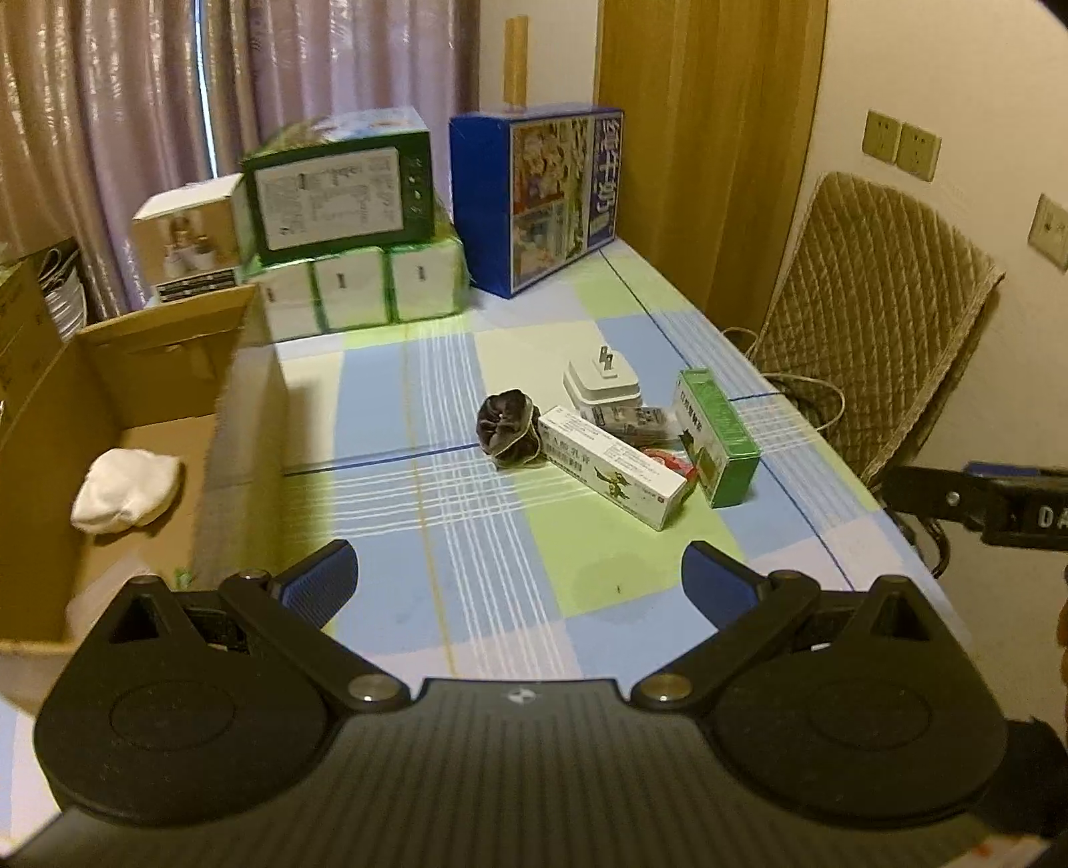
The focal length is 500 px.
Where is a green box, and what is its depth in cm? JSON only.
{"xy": [718, 438], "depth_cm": 36.0}
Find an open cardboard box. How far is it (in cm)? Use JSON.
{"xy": [134, 373], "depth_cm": 38.2}
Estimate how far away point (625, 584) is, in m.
0.329
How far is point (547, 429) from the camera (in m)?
0.399
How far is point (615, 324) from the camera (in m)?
0.583
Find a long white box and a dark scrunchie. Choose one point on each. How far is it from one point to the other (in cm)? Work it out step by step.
Long white box: pixel (615, 476), depth ≈ 36.9 cm
Dark scrunchie: pixel (506, 427), depth ≈ 39.3 cm
Offset across the image ≈ 8.9 cm
Depth offset = 39.3 - 36.9 = 2.4 cm
Total distance = √(offset across the image² + depth offset²) = √(8.9² + 2.4²) = 9.2 cm
